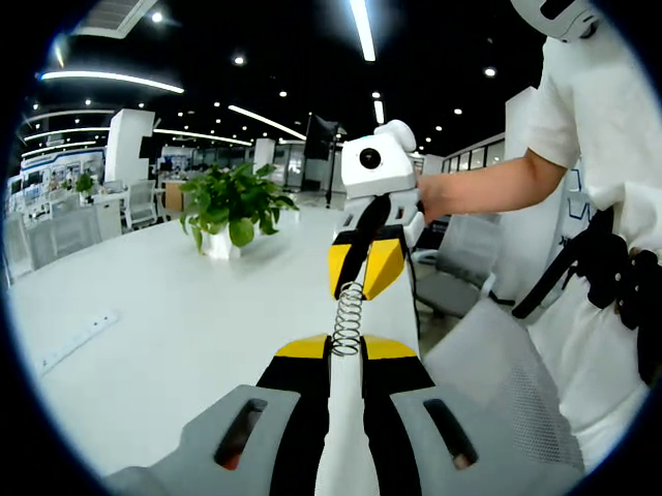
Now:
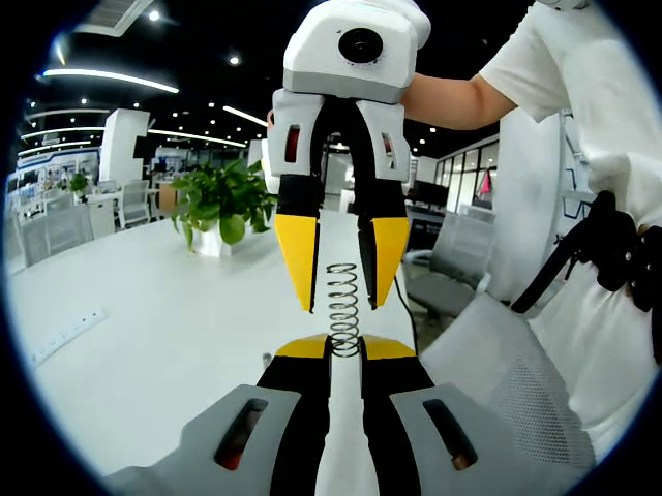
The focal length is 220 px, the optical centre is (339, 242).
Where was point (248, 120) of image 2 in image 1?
[254, 119]
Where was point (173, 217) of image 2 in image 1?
[181, 219]
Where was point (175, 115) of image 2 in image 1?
[180, 114]
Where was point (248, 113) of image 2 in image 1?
[254, 111]
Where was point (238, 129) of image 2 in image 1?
[244, 128]
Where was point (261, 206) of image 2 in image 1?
[269, 208]
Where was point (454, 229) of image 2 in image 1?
[460, 230]
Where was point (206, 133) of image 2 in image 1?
[212, 132]
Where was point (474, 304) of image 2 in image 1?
[478, 307]
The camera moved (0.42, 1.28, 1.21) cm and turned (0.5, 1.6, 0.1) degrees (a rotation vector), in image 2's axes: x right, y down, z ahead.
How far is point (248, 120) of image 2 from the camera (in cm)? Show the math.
In image 1: (254, 119)
Lens distortion: too large to triangulate
Depth by eye: about 512.2 cm
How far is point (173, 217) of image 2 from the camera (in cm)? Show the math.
In image 1: (181, 219)
Lens distortion: too large to triangulate
Depth by eye: about 57.6 cm
